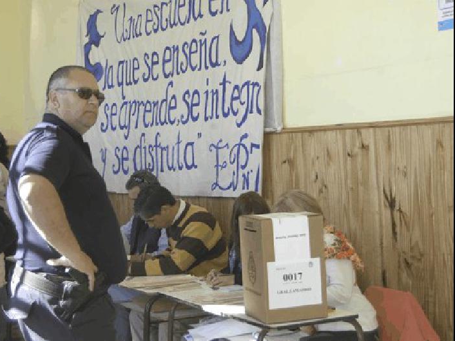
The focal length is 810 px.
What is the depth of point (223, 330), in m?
3.825
